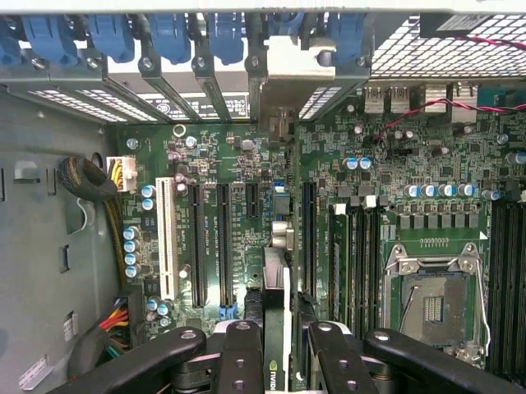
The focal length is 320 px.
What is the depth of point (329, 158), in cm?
23.5
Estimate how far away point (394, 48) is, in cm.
15.0
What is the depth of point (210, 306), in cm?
24.1
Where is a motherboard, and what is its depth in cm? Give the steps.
Position in the image: (376, 213)
Edge pixels: (122, 201), (491, 232)
Apparent size = √((491 − 122)² + (232 − 201)²) = 370 px
True size ≈ 27.7 cm
Distance = focal length × true size ÷ apparent size = 320 × 27.7 ÷ 370 = 24.0 cm
